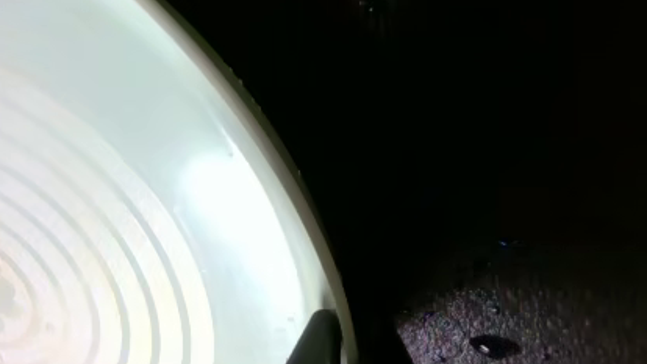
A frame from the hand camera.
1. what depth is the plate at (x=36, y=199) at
10.7 cm.
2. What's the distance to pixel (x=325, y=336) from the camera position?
8.1 cm.
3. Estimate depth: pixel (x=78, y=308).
11.9 cm.
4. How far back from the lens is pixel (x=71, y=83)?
9.3 cm.
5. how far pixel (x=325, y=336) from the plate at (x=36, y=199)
6.8 cm.
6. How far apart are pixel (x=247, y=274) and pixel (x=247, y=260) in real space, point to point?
0.3 cm.
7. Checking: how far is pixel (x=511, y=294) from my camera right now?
9.2 cm.
